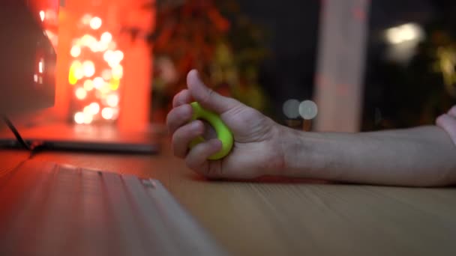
the green stress ball depth estimate (inches): 24.3
